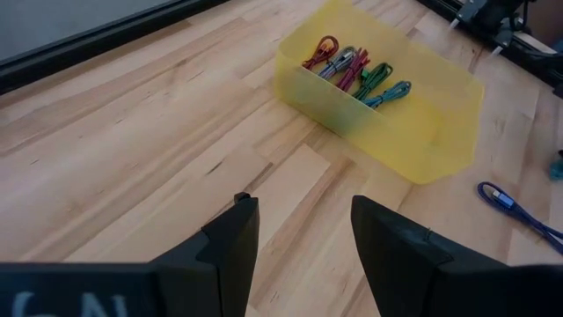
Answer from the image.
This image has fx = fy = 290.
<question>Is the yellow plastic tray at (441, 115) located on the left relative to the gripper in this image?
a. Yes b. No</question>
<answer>b</answer>
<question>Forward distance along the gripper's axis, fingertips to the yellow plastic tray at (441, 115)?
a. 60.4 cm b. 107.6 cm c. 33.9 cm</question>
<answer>c</answer>
